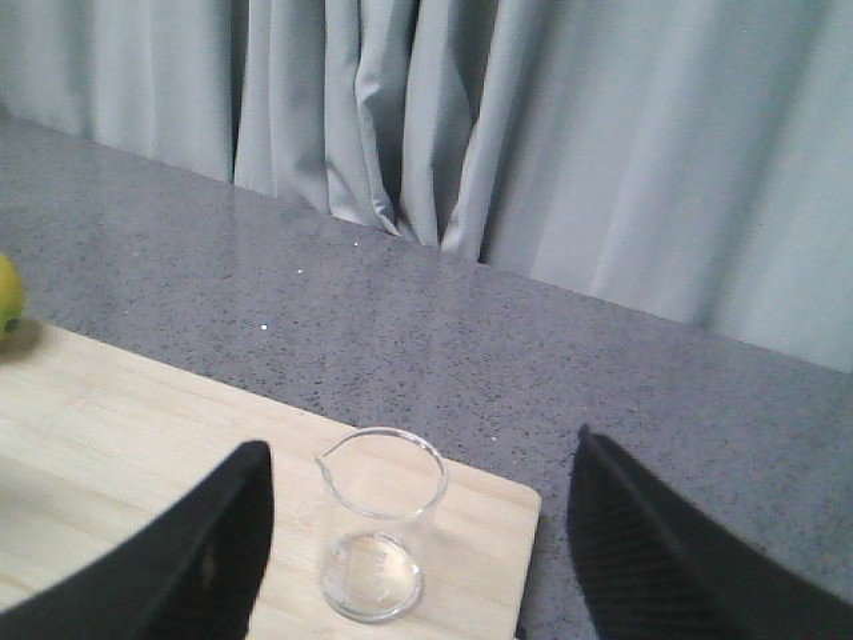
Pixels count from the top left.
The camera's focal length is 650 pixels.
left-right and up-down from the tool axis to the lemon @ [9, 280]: 221 mm to the left / 40 mm down
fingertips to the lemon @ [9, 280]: 326 mm
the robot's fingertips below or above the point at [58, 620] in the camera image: above
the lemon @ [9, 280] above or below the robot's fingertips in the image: above
